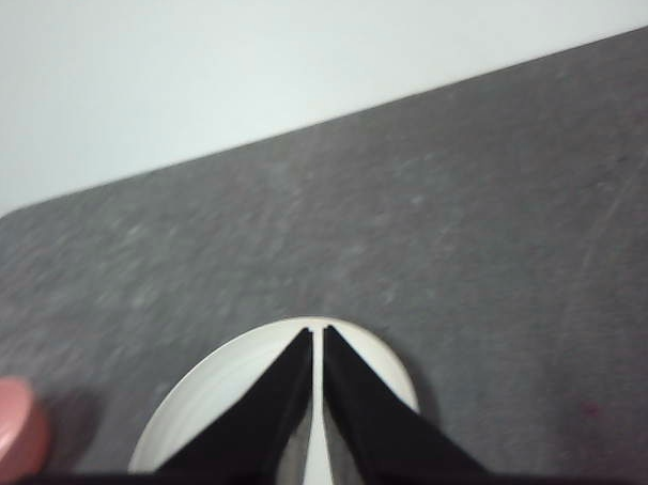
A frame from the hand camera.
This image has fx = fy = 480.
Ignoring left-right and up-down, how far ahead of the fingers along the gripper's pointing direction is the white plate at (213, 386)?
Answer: About 8.0 in.
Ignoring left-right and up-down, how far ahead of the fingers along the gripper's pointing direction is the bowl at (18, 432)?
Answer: About 6.7 in.
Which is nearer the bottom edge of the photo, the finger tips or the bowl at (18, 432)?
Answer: The bowl at (18, 432) is nearer the bottom of the photo than the finger tips.
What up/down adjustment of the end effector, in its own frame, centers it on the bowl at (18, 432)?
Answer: Go 7.7 in down.
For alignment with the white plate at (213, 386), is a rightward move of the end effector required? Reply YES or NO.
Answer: NO.
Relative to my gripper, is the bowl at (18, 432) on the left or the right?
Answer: Going by the photo, left.
